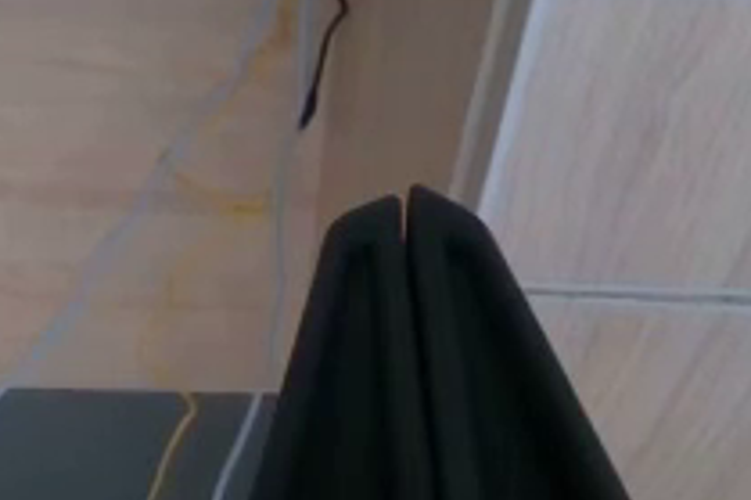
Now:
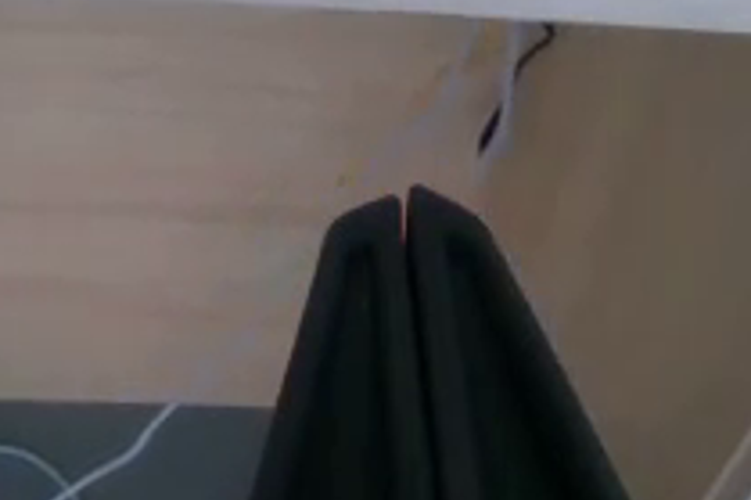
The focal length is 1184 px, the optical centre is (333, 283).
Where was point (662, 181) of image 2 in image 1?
[386, 143]
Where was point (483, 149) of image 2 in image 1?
[304, 125]
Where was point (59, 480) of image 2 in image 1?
out of view
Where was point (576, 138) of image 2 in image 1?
[353, 107]
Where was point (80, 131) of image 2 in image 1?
out of view
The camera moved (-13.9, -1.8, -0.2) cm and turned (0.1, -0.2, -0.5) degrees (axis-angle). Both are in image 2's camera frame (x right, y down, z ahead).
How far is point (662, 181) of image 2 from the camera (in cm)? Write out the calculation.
In image 1: (386, 143)
Lens distortion: small
With the camera's turn undone = (386, 143) rotated by (-0.1, 0.2, 0.5) degrees = (391, 146)
Disparity in x = 391 − 662 = -271 px
Pixels from centre = 391 − 333 = 58 px
Depth = (focal length × move right − pixels from centre × move ahead) / disparity = (1184 × (-13.9) − 58 × (-0.2)) / (-271) = (-16457.6 − (-11.6)) / (-271) = -16446 / (-271) = 60.7 cm
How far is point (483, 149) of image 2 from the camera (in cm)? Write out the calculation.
In image 1: (304, 125)
Lens distortion: small
With the camera's turn undone = (304, 125) rotated by (-0.1, 0.2, 0.5) degrees = (310, 127)
Disparity in x = 310 − 483 = -173 px
Pixels from centre = 310 − 333 = -23 px
Depth = (focal length × move right − pixels from centre × move ahead) / disparity = (1184 × (-13.9) − (-23) × (-0.2)) / (-173) = (-16457.6 − 4.6) / (-173) = -16462.2 / (-173) = 95.2 cm
